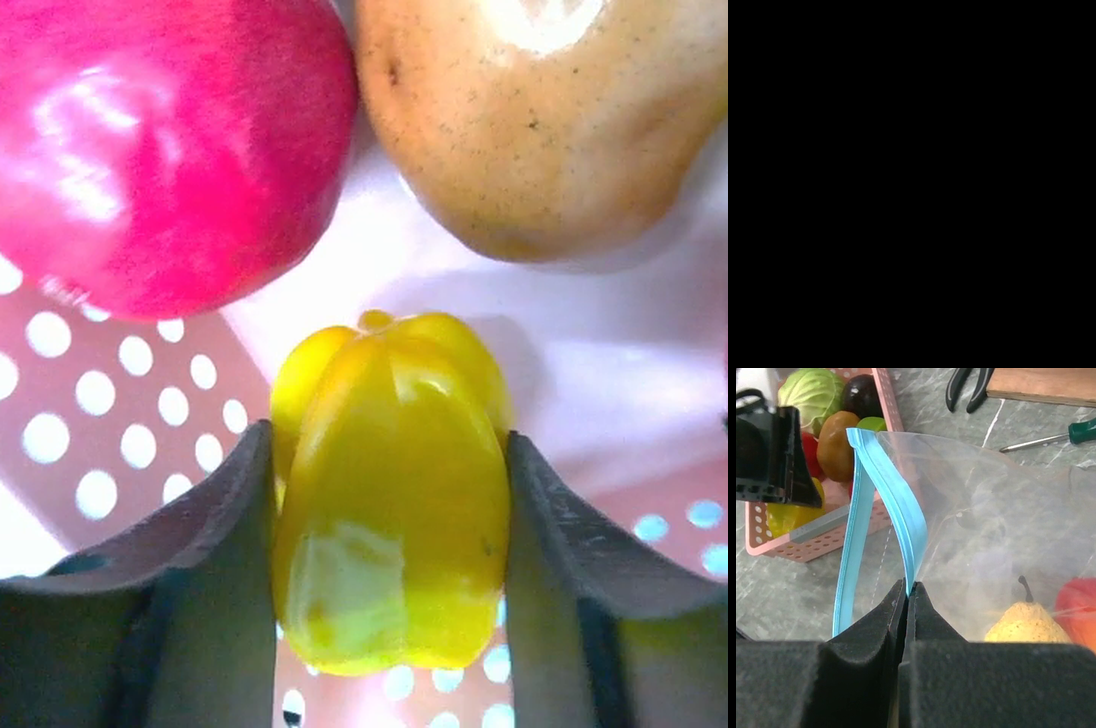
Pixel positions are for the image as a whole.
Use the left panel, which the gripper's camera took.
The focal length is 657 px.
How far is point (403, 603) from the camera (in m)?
0.127
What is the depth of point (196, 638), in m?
0.075
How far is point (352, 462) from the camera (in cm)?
12.1
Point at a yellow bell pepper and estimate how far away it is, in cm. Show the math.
Position in the image: (391, 525)
Endpoints: (391, 316), (391, 666)
Apparent size = 666 − 316 = 350 px
Actual size ≈ 7.1 cm
Distance from the camera = focal length × actual size ÷ apparent size = 657 × 7.1 ÷ 350 = 13.3 cm
